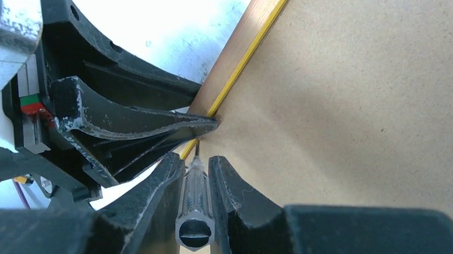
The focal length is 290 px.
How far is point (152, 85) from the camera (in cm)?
18.2
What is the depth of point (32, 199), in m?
0.491
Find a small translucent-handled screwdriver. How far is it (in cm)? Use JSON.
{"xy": [195, 218], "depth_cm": 9.6}
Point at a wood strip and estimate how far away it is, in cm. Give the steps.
Pixel: (236, 58)
Opposite edges: (235, 28), (258, 43)
Span in pixels = √((258 − 235)² + (43 − 28)²) = 27 px
True span ≈ 1.7 cm
Depth = focal length × true span ÷ span in pixels = 290 × 1.7 ÷ 27 = 18.3 cm
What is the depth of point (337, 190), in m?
0.178
